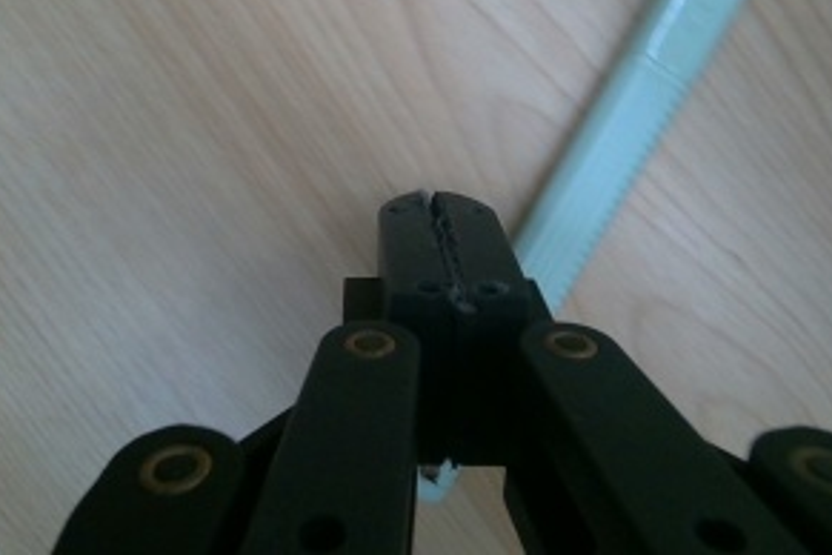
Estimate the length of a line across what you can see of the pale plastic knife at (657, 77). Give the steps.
Actual size ≈ 1.6 cm
Opposite edges: (619, 55), (685, 94)
Size in the image = √((685 - 619)² + (94 - 55)²) = 77 px
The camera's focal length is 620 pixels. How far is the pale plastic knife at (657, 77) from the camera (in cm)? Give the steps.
Distance = focal length × actual size / size in the image = 620 × 1.6 / 77 = 12.9 cm
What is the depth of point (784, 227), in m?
0.136
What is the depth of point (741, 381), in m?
0.142
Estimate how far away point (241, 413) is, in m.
0.148
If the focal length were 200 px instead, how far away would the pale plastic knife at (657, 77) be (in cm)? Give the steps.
Distance = focal length × actual size / size in the image = 200 × 1.6 / 77 = 4.2 cm
